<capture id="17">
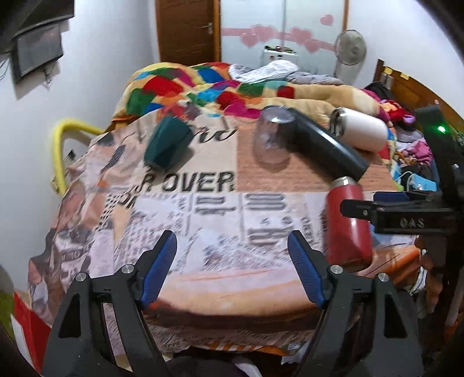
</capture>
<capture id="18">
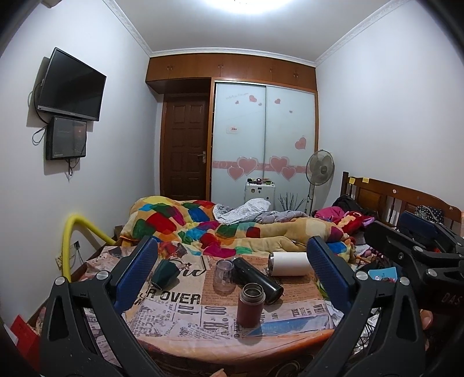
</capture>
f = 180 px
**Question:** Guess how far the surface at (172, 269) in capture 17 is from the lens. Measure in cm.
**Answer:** 20.2 centimetres

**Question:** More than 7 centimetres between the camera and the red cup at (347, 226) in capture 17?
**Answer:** yes

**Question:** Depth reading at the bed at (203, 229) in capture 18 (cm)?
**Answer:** 107.3 centimetres

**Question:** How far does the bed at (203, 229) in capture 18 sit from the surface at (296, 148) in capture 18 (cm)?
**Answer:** 190.1 centimetres

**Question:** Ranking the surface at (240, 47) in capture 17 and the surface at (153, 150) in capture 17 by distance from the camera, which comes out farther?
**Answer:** the surface at (240, 47) in capture 17

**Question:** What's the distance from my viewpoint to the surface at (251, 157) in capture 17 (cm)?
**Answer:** 32.0 centimetres

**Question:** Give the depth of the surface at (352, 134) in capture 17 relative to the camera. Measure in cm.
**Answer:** 29.6 centimetres

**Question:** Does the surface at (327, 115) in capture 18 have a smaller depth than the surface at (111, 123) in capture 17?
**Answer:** no

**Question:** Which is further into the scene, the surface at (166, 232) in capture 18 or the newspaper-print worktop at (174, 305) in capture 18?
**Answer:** the surface at (166, 232) in capture 18

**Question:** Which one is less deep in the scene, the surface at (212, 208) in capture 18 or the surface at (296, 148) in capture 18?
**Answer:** the surface at (212, 208) in capture 18

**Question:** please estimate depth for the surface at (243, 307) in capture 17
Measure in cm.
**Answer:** 17.4 centimetres

